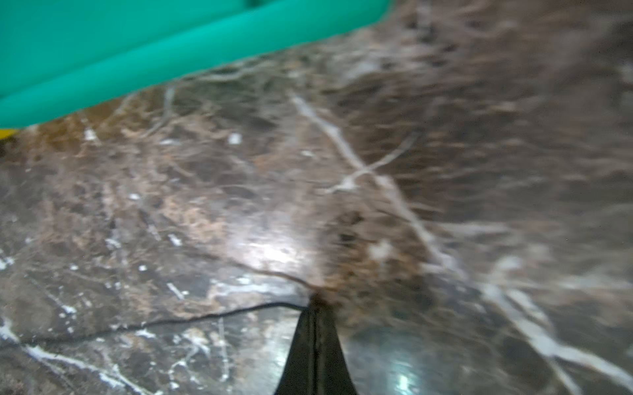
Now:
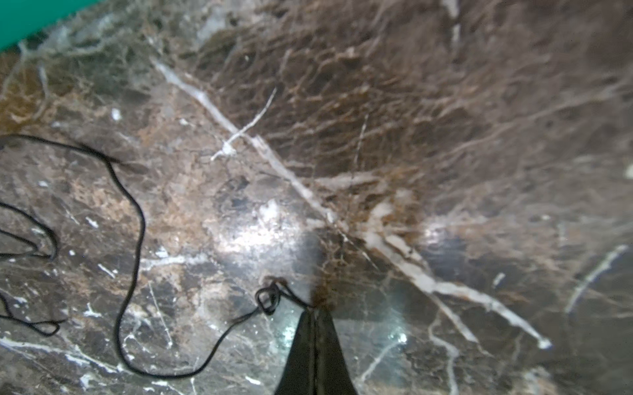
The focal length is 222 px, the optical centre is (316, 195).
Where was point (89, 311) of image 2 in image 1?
[142, 330]
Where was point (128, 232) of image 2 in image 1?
[212, 255]
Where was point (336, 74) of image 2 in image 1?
[486, 124]
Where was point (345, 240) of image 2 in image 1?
[459, 289]
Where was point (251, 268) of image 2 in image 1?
[342, 306]
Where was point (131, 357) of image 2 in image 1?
[174, 386]
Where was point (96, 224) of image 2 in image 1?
[179, 242]
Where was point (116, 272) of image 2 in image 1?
[186, 293]
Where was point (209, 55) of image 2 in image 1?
[352, 94]
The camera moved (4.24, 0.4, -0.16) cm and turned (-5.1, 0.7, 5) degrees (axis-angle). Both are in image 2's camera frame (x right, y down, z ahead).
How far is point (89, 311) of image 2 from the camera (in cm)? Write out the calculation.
In image 1: (142, 330)
Lens distortion: small, but non-square pixels can throw off triangulation
Depth by eye ≈ 13.4 cm
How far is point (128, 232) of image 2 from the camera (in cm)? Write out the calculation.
In image 1: (212, 255)
Lens distortion: small
With the camera's turn undone = (212, 255) rotated by (5.1, -0.7, -5) degrees = (216, 243)
Disparity in x = 216 - 128 = 88 px
Pixels from centre = 216 - 316 = -100 px
Depth = (focal length * move right - pixels from centre * move ahead) / disparity = (222 * 4.24 - (-100) * (-0.16)) / 88 = (941.28 - 16) / 88 = 925.28 / 88 = 10.5 cm
